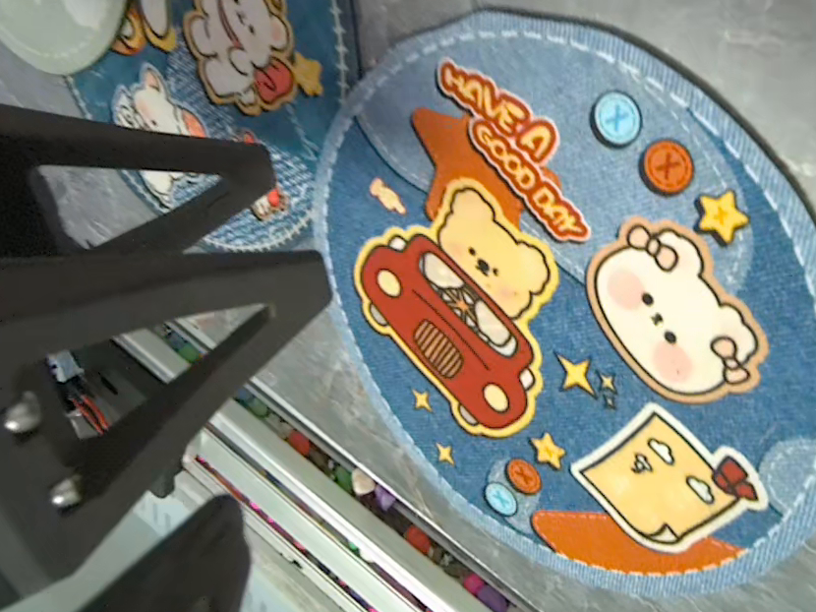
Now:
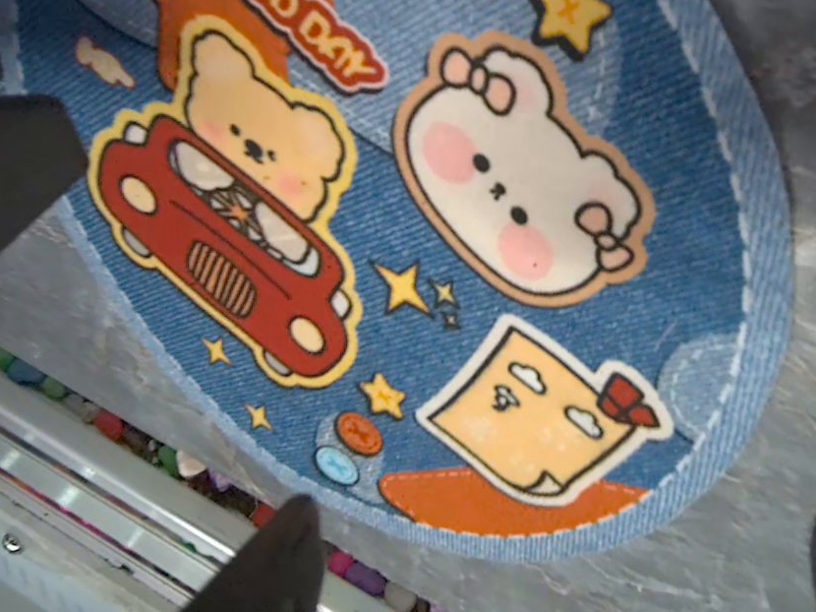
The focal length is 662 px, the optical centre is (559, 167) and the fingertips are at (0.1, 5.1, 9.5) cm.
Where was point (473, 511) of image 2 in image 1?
[604, 548]
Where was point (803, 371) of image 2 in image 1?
out of view
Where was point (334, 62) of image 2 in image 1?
[553, 220]
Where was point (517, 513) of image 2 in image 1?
[639, 554]
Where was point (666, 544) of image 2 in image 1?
[755, 596]
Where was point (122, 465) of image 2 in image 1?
[310, 477]
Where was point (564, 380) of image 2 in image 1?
[688, 456]
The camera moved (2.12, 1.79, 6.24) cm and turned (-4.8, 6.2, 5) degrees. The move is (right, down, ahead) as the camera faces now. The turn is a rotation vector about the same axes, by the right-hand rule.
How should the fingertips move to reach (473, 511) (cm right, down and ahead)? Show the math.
Match in image 1: (604, 548)
Lens distortion: small
Without the rotation = (604, 548) rotated by (4.8, -6.2, -5) degrees = (561, 474)
Parallax in x = 561 - 473 = 88 px
Pixels from centre = 561 - 559 = 2 px
Depth = (focal length × move right - pixels from centre × move ahead) / parallax = (662 × 2.12 - 2 × 6.24) / 88 = (1403.44 - 12.48) / 88 = 1390.96 / 88 = 15.8 cm
Right of the camera ≈ -2.1 cm
Down from the camera ≈ 7.7 cm
Offset = (right, down, depth) - fingertips = (-2.1, 7.7, 15.8) - (0.1, 5.1, 9.5) = (-2.2, 2.6, 6.3) cm
Between the fingers? no
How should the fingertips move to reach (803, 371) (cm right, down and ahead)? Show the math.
Match in image 1: out of view, so can't triangulate
Depth ≈ 11.9 cm
Right of the camera ≈ 4.4 cm
Down from the camera ≈ 3.4 cm
Offset = (right, down, depth) - fingertips = (4.4, 3.4, 11.9) - (0.1, 5.1, 9.5) = (4.3, -1.7, 2.4) cm
Between the fingers? no
